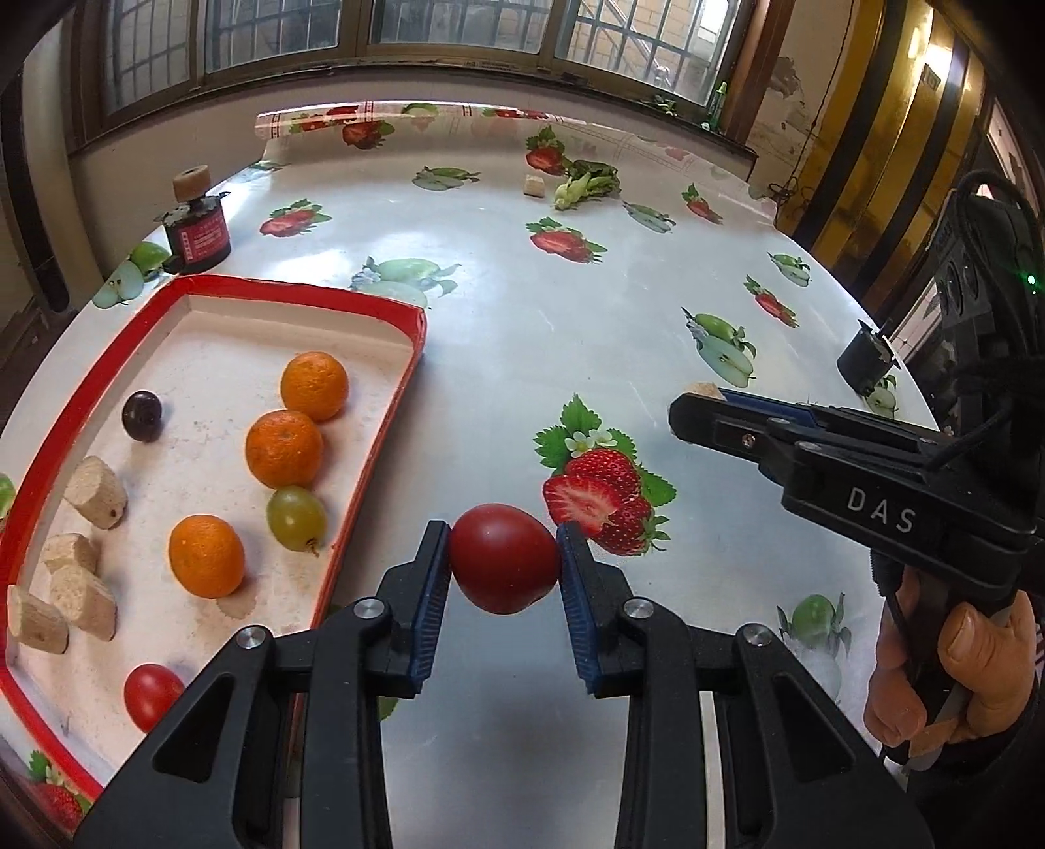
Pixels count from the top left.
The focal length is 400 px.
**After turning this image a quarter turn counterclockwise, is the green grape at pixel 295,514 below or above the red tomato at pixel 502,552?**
below

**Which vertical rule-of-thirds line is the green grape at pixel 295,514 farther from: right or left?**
right

